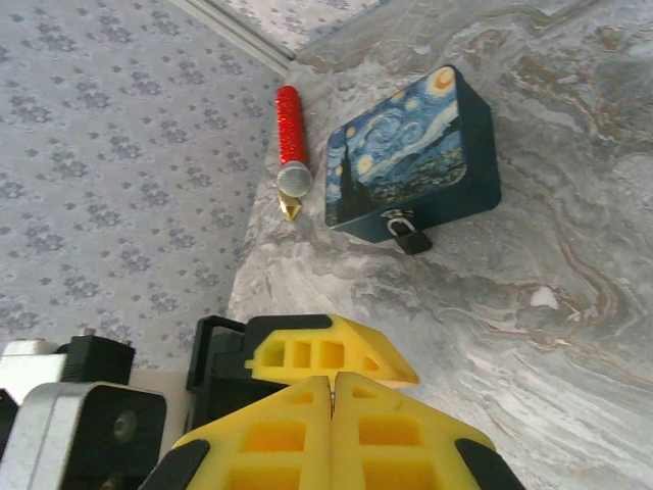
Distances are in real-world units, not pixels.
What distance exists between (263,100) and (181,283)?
1.286 feet

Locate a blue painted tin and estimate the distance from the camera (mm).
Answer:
(408, 148), 384 mm

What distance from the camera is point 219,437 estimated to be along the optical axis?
65mm

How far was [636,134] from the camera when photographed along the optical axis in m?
0.31

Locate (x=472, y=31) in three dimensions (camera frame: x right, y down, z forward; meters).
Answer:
(0.168, -0.249, 0.461)

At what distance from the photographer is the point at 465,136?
1.130ft

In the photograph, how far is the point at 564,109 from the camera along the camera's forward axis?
0.36 metres

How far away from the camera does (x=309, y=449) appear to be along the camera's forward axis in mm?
62

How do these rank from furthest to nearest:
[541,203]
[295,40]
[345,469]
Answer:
[295,40] → [541,203] → [345,469]

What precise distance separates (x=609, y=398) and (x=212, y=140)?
26.72 inches

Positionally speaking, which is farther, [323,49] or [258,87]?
[258,87]

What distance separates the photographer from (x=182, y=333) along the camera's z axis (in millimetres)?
694

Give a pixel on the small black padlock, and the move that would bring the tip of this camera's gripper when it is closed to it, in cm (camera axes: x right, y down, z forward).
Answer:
(413, 240), offset (8.8, -4.0, 32.5)

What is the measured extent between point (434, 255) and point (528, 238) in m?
0.10

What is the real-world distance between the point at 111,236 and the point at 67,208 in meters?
0.07

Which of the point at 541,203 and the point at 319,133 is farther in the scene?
the point at 319,133

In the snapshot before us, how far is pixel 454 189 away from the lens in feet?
1.13

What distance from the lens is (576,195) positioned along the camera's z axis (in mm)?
331

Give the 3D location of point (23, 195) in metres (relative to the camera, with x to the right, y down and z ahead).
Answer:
(-0.426, -0.069, 0.551)
